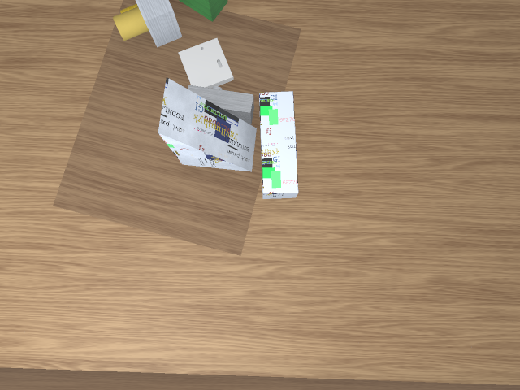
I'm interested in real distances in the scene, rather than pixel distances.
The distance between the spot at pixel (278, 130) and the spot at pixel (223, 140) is 9 cm.
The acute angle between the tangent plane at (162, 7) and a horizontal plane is 0°.
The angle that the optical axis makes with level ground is 81°.
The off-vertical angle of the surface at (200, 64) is 90°.
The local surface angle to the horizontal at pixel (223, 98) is 0°.
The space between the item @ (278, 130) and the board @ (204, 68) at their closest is 6 cm.
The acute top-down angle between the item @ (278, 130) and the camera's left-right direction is 88°.
